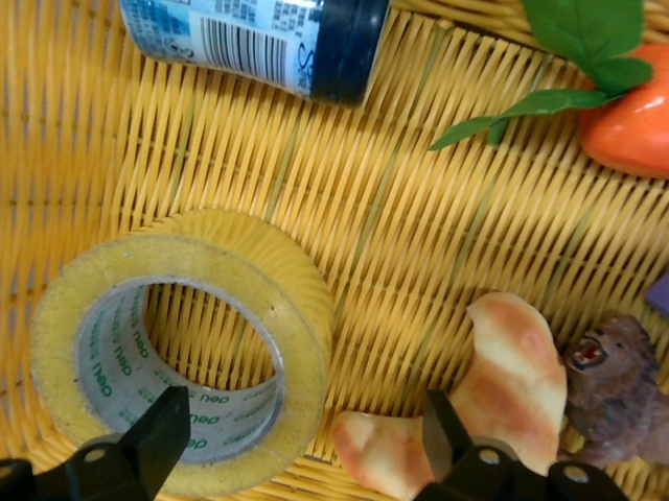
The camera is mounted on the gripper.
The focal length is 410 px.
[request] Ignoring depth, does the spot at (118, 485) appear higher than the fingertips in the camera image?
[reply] No.
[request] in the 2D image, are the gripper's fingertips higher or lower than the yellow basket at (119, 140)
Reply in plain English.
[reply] The gripper's fingertips are lower in the 2D image.
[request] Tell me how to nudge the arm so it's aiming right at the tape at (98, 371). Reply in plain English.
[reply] Move the gripper 8.6 cm to the left and 1.1 cm up.
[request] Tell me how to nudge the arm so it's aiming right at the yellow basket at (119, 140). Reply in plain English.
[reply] Move the gripper 8.5 cm to the left and 10.7 cm up.
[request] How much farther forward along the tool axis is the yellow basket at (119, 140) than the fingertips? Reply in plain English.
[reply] Roughly 2.6 cm.
